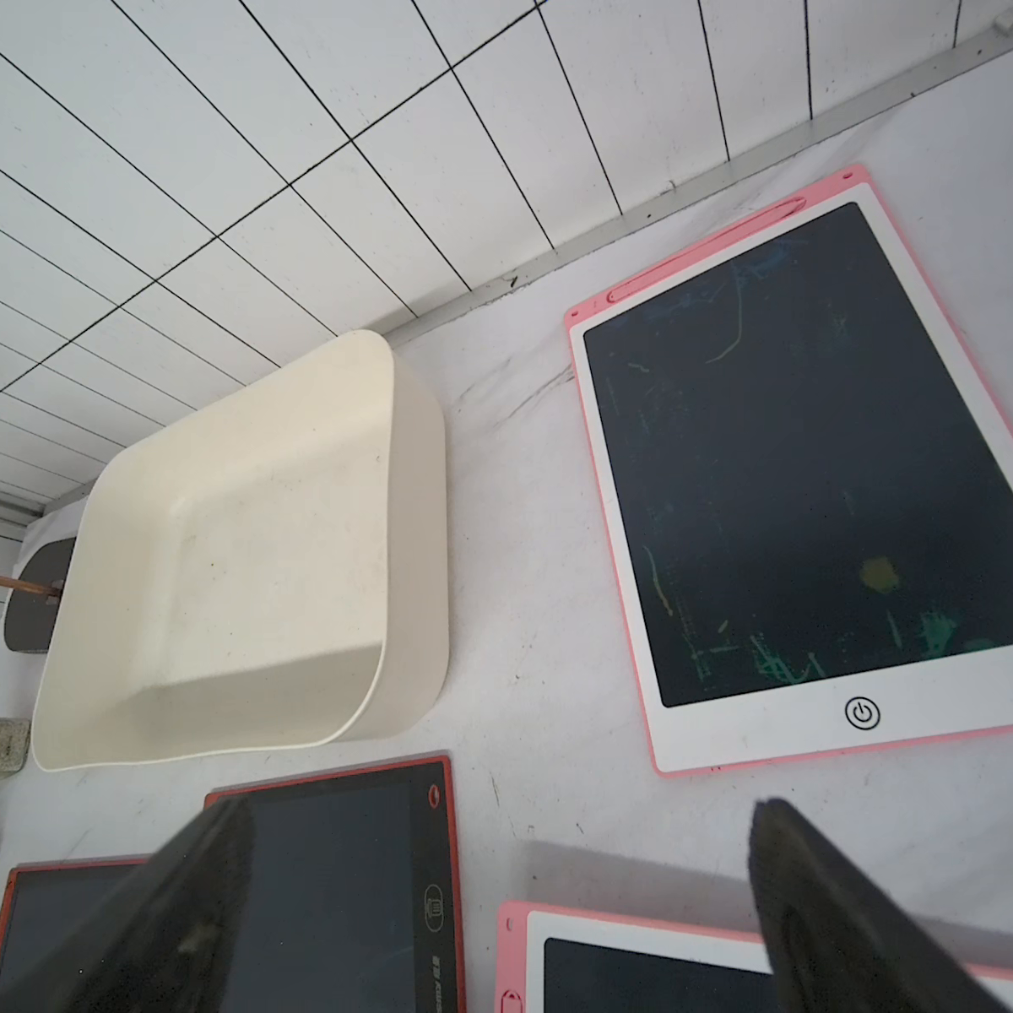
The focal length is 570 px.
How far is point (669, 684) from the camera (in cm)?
28.9
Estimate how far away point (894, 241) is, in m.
0.302
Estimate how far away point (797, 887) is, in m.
0.083
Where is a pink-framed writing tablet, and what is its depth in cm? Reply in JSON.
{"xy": [861, 588], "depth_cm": 26.2}
